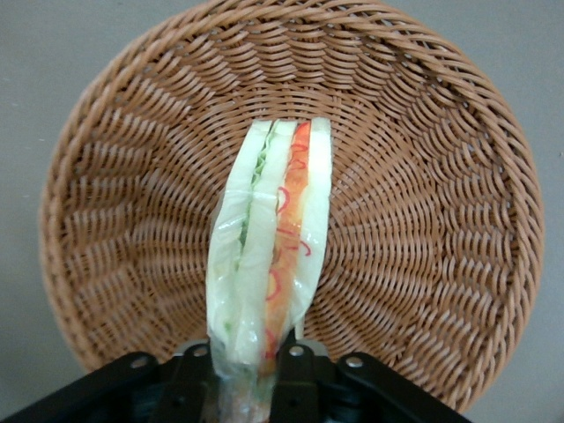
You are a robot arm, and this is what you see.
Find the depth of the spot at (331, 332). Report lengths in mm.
252mm.

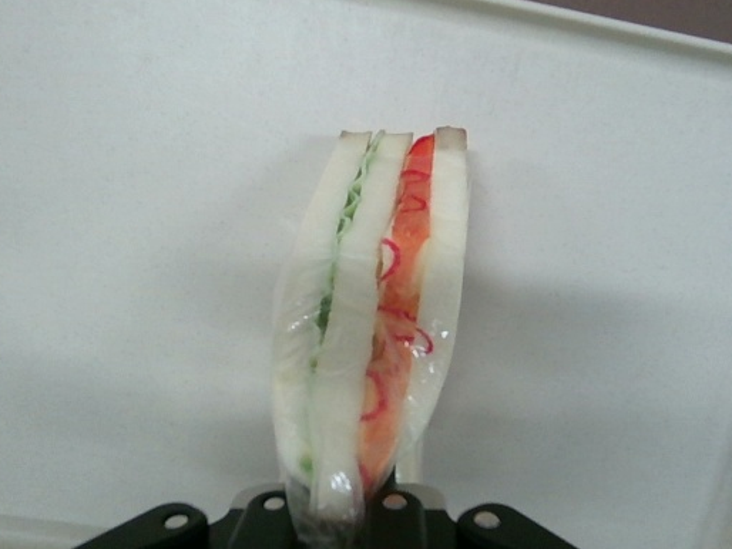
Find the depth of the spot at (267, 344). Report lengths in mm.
235mm.

